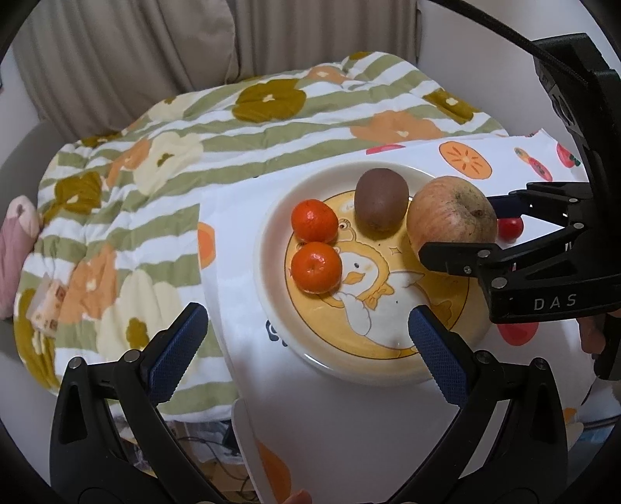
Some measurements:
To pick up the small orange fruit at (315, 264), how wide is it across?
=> Looks like 3.6 cm.
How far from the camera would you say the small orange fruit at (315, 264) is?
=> Close to 16.2 cm.
